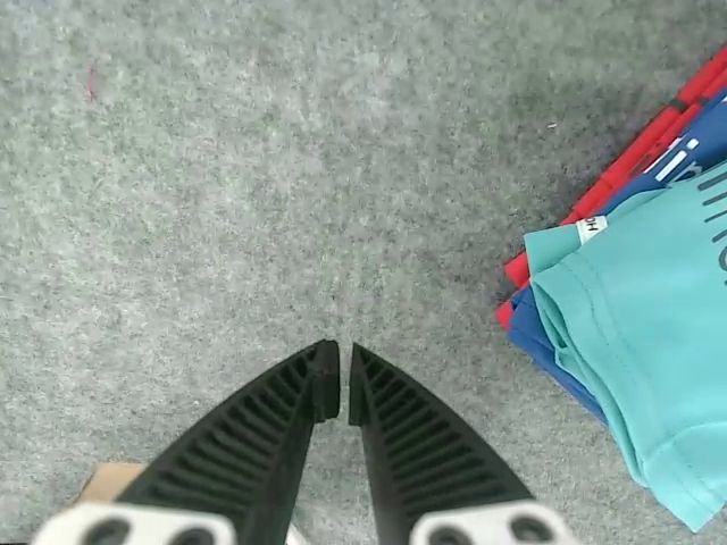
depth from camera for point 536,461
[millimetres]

I'd say 264mm.

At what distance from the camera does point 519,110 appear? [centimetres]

Its depth is about 20.2cm.

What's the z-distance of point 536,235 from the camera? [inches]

Depth: 7.5in.

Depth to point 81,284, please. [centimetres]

Somewhere near 22.9cm.

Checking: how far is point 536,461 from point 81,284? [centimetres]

23.6cm

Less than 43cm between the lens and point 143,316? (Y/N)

Y.

